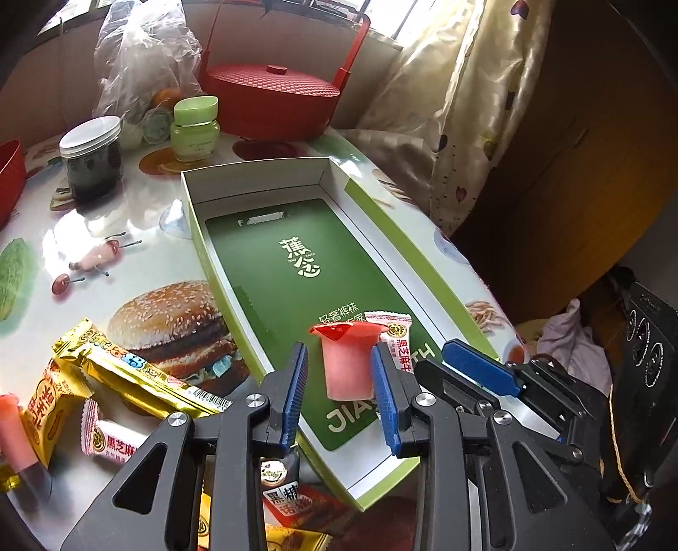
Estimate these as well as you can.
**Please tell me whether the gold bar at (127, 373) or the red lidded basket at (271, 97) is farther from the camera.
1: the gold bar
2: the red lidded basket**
2: the red lidded basket

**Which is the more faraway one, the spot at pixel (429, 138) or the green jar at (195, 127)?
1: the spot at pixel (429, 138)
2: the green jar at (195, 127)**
1: the spot at pixel (429, 138)

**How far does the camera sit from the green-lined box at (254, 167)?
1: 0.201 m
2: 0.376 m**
1: 0.201 m

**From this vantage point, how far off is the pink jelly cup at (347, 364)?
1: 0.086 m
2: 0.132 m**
2: 0.132 m

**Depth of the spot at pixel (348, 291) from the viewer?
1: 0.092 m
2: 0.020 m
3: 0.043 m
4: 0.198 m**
4: 0.198 m

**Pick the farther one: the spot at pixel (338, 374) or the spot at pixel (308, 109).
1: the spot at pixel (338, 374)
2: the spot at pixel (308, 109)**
2: the spot at pixel (308, 109)

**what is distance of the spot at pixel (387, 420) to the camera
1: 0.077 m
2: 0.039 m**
1: 0.077 m

